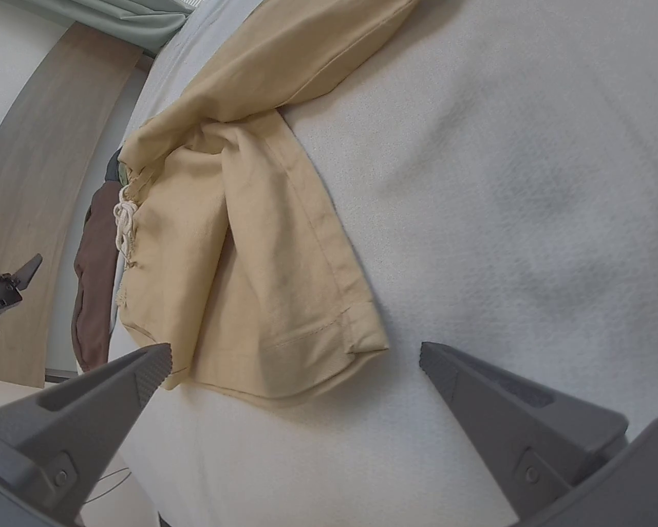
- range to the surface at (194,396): 18 cm
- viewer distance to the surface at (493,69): 8 cm
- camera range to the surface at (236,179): 14 cm
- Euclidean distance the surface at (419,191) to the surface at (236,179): 10 cm
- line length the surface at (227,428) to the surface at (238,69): 23 cm
